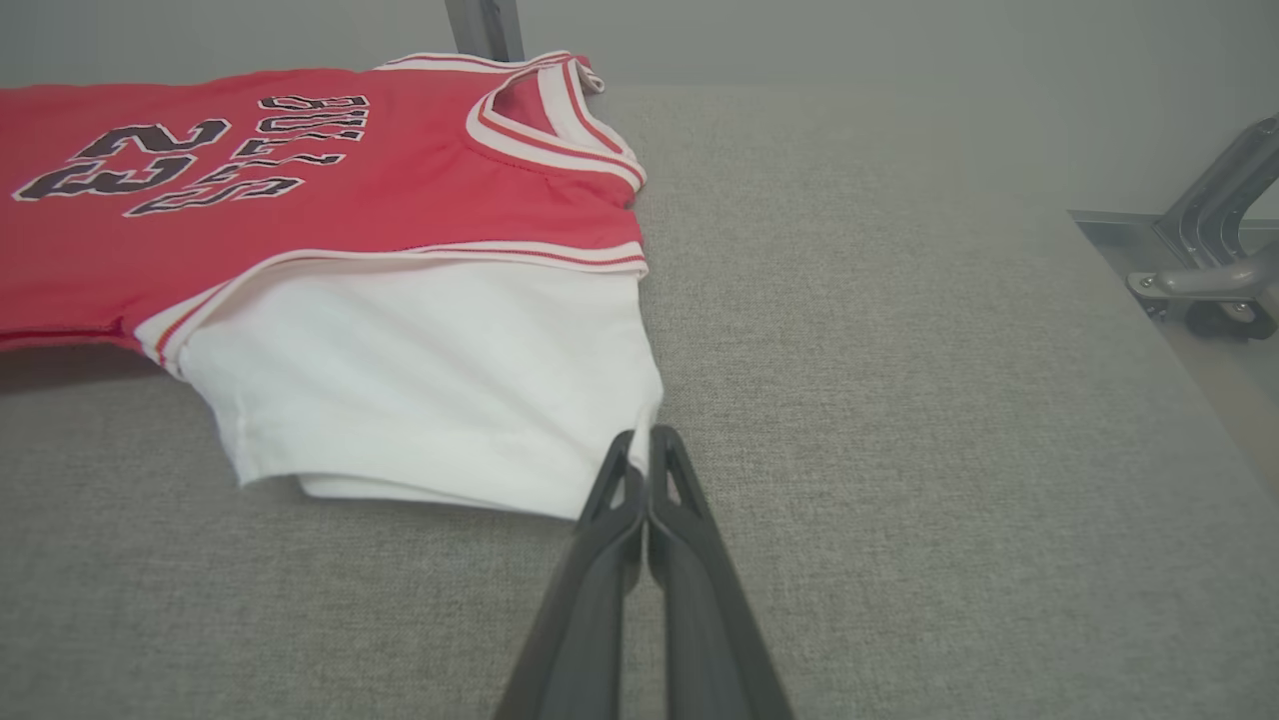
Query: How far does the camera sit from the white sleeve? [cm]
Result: 13.2
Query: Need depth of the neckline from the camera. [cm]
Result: 23.9
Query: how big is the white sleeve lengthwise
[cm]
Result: 12.9
